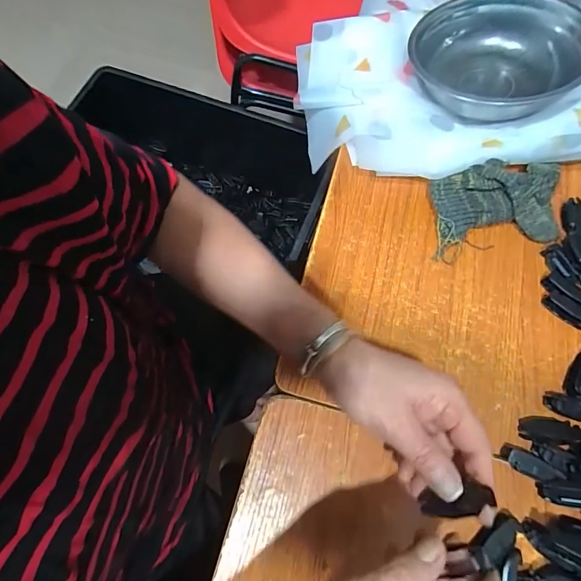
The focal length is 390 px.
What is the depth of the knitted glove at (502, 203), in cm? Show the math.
Opposite edges: (428, 184), (557, 184)
True size ≈ 14.3 cm
Size in pixels = 557 − 428 = 129 px
Depth = focal length × true size ÷ size in pixels = 390 × 14.3 ÷ 129 = 43.2 cm
